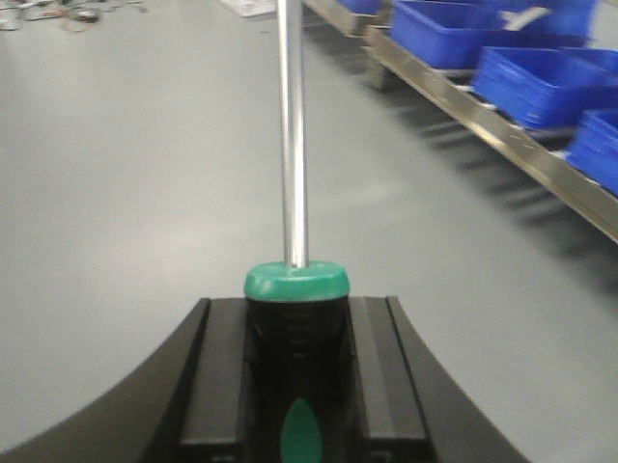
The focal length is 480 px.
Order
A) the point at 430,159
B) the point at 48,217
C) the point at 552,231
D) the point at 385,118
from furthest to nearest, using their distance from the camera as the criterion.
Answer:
the point at 385,118 > the point at 430,159 > the point at 552,231 > the point at 48,217

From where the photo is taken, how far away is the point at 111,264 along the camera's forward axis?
4.927 ft

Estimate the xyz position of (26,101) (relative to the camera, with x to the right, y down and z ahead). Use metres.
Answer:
(-1.229, -0.486, 2.163)

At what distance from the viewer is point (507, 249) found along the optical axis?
169.6 centimetres

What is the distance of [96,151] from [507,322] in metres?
1.627

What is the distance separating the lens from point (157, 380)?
0.083 metres

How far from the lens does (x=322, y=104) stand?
2350 mm

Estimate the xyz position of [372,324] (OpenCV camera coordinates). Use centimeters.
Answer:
(1.6, 2.5, 10.4)

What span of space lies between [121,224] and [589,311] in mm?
1550

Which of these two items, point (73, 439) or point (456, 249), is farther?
point (456, 249)

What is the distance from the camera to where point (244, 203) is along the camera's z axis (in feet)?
5.798

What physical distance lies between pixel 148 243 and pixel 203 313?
154.6 cm

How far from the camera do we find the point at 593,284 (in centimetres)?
160.0

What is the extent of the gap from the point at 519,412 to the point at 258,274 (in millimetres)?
1385

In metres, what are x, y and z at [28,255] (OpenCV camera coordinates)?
(-0.850, 0.144, 1.505)

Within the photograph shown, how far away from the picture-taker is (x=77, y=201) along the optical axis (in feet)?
5.593

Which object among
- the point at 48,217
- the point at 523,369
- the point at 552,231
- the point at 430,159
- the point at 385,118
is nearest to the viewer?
the point at 523,369

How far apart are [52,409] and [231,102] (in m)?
1.535

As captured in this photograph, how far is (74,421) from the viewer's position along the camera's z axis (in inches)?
2.83

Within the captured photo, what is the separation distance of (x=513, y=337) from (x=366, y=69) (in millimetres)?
1717

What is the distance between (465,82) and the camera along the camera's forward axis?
1887mm

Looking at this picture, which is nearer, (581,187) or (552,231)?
(581,187)

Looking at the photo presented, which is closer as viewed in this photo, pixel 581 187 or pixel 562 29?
pixel 581 187
